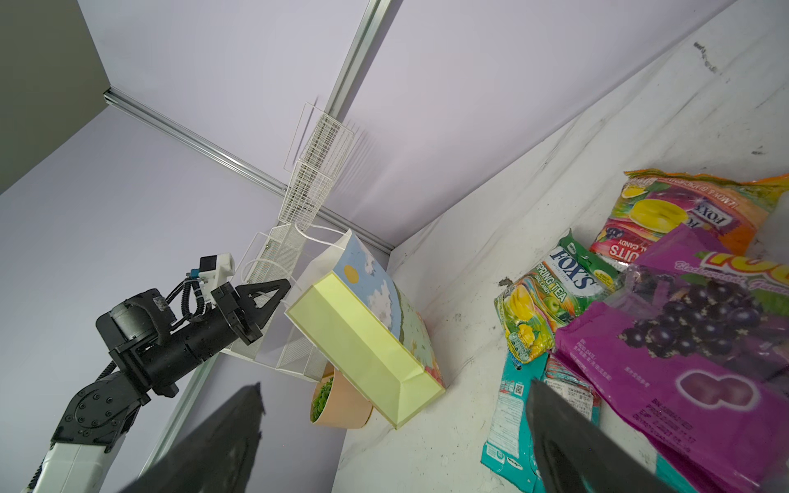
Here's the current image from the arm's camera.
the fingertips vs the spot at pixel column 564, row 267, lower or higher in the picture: lower
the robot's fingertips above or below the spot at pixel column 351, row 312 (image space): below
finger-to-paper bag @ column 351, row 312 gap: 33.3 centimeters
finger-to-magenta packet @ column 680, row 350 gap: 23.5 centimeters
